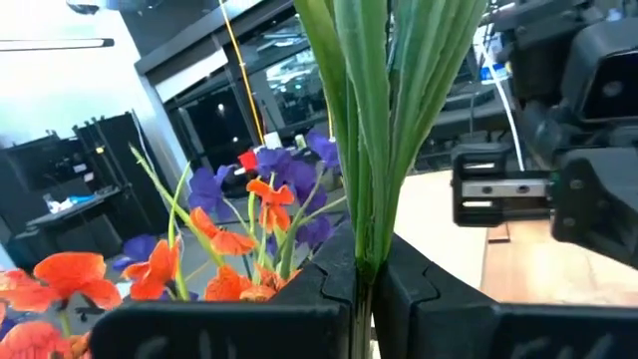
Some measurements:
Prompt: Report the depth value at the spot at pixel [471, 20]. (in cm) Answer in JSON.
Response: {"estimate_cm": 7.2}

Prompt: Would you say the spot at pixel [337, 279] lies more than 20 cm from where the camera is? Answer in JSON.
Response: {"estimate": false}

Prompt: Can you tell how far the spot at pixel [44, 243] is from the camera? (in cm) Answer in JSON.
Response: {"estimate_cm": 244.6}

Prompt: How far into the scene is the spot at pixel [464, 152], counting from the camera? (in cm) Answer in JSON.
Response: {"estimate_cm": 21.0}

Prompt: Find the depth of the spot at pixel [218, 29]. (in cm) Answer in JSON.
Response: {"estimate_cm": 348.3}

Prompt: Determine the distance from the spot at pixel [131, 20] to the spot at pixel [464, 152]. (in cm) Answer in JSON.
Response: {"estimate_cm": 462.8}

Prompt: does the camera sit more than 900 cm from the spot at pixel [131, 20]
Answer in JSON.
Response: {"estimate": false}

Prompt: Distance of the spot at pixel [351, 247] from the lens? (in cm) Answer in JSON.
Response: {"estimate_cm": 8.4}

